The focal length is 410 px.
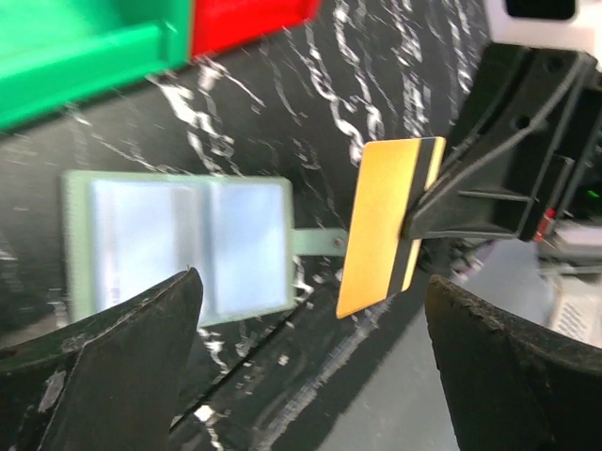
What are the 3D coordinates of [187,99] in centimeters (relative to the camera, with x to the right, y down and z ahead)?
(-7.6, -8.5, 27.7)

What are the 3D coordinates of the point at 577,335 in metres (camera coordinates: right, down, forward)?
(0.523, 0.209, 0.740)

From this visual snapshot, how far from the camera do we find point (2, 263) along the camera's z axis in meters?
0.210

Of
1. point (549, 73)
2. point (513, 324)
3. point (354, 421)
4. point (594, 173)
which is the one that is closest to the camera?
point (513, 324)

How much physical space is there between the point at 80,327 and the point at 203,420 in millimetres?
228

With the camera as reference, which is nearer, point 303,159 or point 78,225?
point 78,225

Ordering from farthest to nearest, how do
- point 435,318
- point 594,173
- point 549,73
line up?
point 594,173, point 549,73, point 435,318

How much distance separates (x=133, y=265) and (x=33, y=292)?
0.051 meters

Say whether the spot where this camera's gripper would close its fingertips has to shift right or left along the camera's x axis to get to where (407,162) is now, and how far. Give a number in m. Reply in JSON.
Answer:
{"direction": "right", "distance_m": 0.044}

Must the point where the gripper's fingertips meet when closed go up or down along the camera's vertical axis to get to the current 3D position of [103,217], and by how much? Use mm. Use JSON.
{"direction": "up", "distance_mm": 24}

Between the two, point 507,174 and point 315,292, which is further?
point 315,292

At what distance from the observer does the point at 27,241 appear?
217 millimetres

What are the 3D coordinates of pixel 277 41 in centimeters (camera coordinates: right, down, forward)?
(-1.8, -14.7, 32.7)

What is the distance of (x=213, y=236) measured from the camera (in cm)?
28.1

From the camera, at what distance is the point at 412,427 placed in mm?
462

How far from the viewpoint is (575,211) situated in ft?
0.997

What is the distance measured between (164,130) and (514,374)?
0.806 feet

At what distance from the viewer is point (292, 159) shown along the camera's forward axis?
0.338 metres

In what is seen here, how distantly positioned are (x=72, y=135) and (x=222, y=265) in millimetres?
120

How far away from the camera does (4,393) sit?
57 mm

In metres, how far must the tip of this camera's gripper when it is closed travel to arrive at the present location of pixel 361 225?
0.041

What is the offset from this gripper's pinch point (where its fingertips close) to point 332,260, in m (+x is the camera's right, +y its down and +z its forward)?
(0.026, 0.013, 0.224)

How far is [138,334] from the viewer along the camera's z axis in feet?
0.322

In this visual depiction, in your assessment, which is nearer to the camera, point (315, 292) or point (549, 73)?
point (549, 73)

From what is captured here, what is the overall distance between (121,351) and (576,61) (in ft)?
0.742

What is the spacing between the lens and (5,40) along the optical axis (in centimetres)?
20.8

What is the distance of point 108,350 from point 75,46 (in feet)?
0.545
